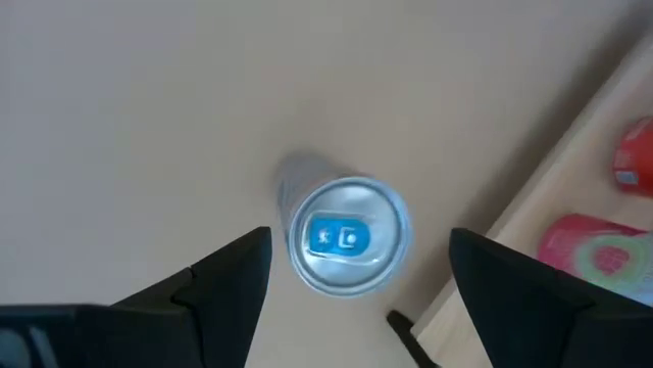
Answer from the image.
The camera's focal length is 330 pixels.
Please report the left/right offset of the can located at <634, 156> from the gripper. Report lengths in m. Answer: Should be 0.215 meters right.
